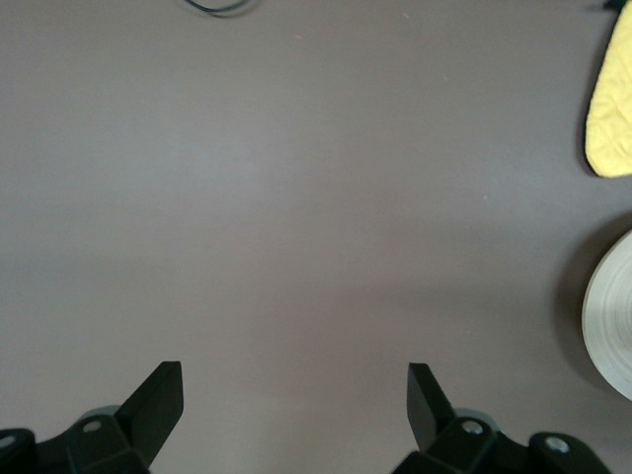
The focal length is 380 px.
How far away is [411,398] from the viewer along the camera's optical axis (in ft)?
0.46

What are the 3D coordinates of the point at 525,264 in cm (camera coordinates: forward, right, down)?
(57.0, 31.0, 3.4)

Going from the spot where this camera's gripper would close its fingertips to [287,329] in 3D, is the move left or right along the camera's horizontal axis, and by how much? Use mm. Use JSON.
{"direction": "left", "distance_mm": 39}

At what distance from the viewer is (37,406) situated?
0.65m

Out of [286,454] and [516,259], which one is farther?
[286,454]

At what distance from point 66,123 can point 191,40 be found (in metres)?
0.23

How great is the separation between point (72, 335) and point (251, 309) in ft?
1.01

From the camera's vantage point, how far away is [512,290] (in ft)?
1.89

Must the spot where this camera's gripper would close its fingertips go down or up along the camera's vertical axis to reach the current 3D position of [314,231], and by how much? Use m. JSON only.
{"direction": "up", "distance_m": 0.077}

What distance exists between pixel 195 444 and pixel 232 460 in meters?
0.07

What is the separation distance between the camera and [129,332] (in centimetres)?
62.5

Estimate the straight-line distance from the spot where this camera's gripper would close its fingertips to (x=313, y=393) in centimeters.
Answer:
48.8

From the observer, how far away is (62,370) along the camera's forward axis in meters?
0.64

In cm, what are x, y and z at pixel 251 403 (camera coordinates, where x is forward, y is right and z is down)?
(62.6, -11.1, 26.6)

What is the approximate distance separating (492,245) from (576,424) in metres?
0.32

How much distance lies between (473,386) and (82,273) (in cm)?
65.3

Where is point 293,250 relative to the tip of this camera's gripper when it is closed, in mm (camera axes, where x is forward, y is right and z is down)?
(425, -29, -48)

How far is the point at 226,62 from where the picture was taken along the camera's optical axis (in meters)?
0.56

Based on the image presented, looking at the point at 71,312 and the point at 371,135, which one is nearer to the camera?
the point at 371,135

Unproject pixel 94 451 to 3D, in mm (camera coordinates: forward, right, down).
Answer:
(96, -57, 53)

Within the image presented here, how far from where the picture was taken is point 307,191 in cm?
57.7

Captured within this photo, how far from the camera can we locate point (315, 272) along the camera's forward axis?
59.2 centimetres

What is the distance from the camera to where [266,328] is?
1.996 feet

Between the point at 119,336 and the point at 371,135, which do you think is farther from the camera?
the point at 119,336

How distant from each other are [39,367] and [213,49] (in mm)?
598
